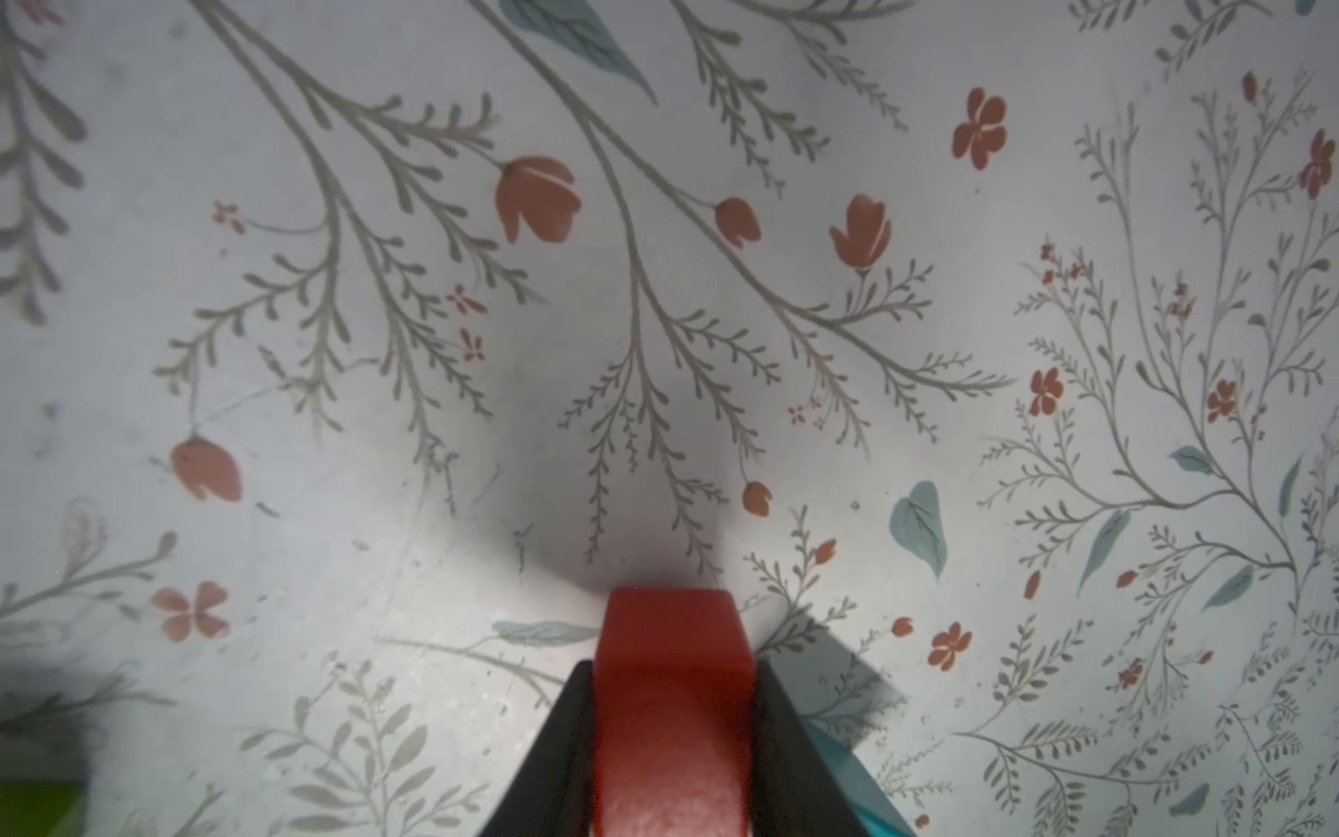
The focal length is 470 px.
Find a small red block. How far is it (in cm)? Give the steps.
Position in the image: (676, 669)
Edges: (595, 712), (752, 712)
Size in pixels = 752 − 595 = 157 px
Real size ≈ 2.7 cm
Distance from the camera = focal length × real size ÷ size in pixels = 470 × 2.7 ÷ 157 = 8.1 cm
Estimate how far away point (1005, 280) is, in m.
0.128
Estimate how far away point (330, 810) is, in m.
0.103
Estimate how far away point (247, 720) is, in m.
0.094
